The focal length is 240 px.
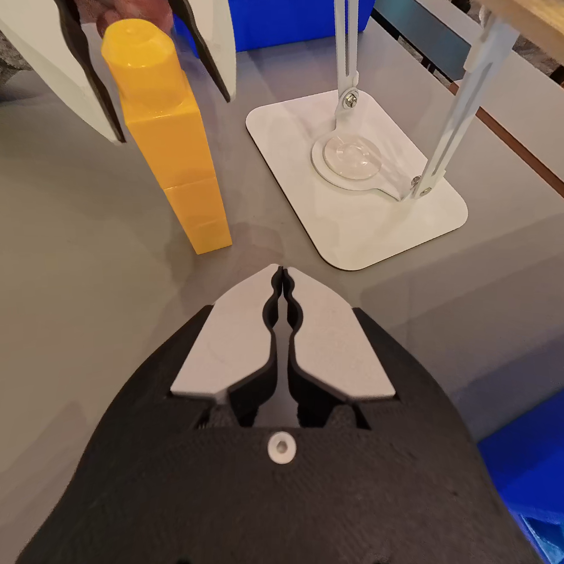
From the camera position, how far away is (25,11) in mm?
86

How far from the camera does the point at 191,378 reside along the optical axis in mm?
68

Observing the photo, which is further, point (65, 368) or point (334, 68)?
point (334, 68)

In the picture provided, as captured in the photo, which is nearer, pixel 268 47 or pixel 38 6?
pixel 38 6

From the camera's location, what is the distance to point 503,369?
18.4 cm

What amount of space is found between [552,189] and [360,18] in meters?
0.348

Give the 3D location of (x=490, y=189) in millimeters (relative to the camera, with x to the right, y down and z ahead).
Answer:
(227, -101, 257)

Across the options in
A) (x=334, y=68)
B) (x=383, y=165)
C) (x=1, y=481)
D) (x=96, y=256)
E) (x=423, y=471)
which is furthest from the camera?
(x=334, y=68)

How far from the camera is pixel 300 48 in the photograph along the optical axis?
1.100 feet

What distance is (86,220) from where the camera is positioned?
0.208 meters

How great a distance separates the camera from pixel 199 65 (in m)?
0.305

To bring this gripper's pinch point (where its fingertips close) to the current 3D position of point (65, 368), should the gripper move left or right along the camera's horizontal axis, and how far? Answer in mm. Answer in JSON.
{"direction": "left", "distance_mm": 149}

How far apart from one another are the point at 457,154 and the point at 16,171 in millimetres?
458

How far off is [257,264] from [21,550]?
0.215 m

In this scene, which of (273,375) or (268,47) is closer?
(273,375)

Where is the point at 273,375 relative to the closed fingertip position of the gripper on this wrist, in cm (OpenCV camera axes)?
(-0.3, 3.7, -7.1)

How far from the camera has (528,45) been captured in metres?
2.021

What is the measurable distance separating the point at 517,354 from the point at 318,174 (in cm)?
23.2

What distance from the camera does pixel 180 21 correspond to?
11.30 inches

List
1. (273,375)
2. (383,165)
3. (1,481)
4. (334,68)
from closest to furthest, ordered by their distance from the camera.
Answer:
(273,375) < (1,481) < (383,165) < (334,68)

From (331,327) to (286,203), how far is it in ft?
0.568

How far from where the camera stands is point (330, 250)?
211 mm

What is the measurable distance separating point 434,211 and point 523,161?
154mm

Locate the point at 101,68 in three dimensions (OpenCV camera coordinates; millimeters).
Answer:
(-219, -258, 287)

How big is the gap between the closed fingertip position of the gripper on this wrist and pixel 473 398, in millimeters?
172

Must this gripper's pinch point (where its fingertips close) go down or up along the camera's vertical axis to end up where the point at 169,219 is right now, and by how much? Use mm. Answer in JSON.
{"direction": "up", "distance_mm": 49}

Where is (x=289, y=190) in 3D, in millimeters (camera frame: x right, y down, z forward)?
(7, -90, 233)
